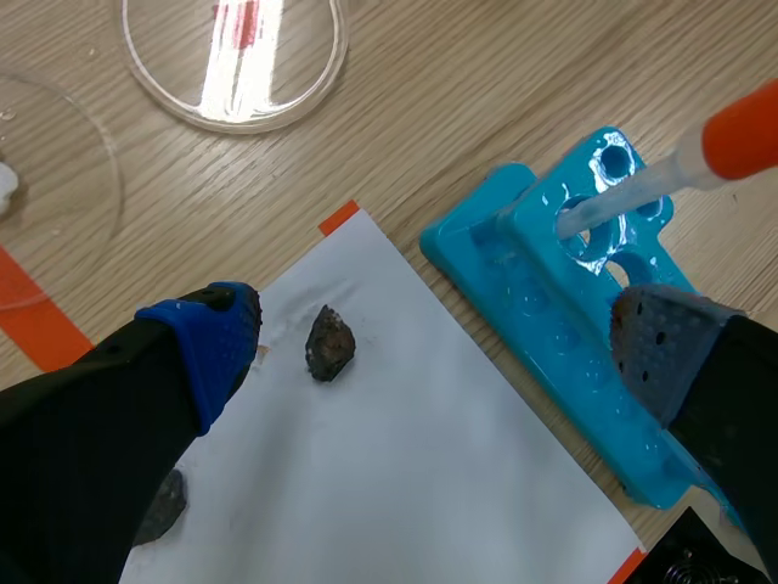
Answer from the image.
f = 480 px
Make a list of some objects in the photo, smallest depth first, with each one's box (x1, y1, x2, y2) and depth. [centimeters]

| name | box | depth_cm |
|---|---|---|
| plastic pipette | [557, 79, 778, 240] | 7.5 |
| dark brown rock | [134, 470, 187, 546] | 17.3 |
| orange tape strip | [0, 248, 92, 372] | 17.9 |
| dark brown rock | [305, 305, 356, 382] | 18.0 |
| clear petri dish | [0, 72, 123, 310] | 18.2 |
| clear petri dish | [114, 0, 348, 134] | 19.8 |
| orange tape strip | [318, 200, 360, 236] | 20.2 |
| white paper sheet | [122, 212, 639, 584] | 20.4 |
| blue test tube rack | [421, 128, 727, 509] | 20.6 |

